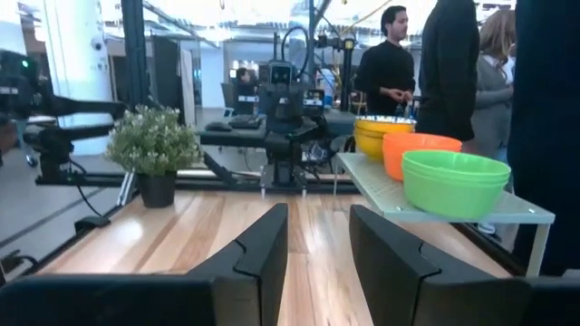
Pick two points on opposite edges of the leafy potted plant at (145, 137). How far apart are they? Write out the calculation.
Actual span ≈ 16.6 cm
Edges: (125, 112), (176, 176)
Span in pixels = √((176 - 125)² + (176 - 112)²) = 82 px
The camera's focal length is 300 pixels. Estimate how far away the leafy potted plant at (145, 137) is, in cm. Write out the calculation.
Distance from the camera = focal length × actual span / span in pixels = 300 × 16.6 / 82 = 60.7 cm
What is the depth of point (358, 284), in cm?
43.0
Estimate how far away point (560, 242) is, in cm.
85.5
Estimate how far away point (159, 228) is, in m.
0.569
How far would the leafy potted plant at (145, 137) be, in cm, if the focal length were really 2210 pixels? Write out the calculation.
Distance from the camera = focal length × actual span / span in pixels = 2210 × 16.6 / 82 = 447.4 cm
